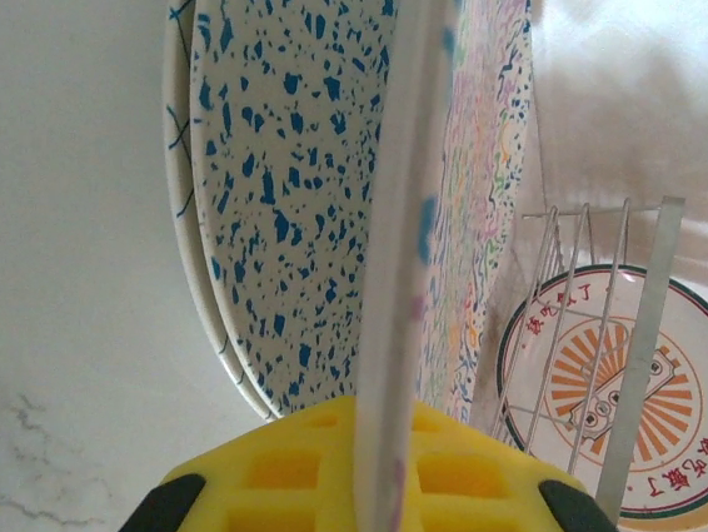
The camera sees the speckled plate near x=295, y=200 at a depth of 13.7 cm.
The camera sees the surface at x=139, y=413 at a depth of 12.2 cm.
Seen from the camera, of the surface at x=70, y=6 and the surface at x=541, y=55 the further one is the surface at x=541, y=55.
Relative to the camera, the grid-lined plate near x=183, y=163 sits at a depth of 10.2 cm.
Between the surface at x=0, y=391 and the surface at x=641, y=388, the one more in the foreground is the surface at x=0, y=391.
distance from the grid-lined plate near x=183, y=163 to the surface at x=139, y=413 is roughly 6.4 cm
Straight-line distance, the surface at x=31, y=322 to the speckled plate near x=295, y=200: 6.9 cm.
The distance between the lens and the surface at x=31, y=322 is 9.8 cm.
